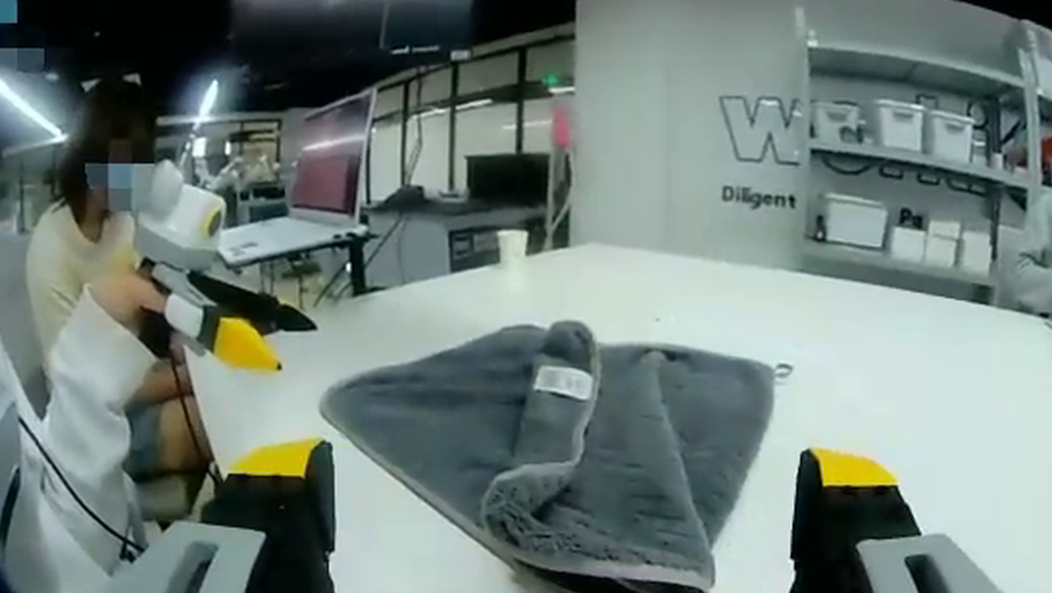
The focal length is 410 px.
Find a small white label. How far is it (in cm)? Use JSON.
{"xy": [566, 382], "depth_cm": 36.7}
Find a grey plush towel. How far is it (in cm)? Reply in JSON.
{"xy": [593, 461], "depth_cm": 26.1}
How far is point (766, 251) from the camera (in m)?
2.46
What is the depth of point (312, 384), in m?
0.38
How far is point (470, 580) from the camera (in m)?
0.18
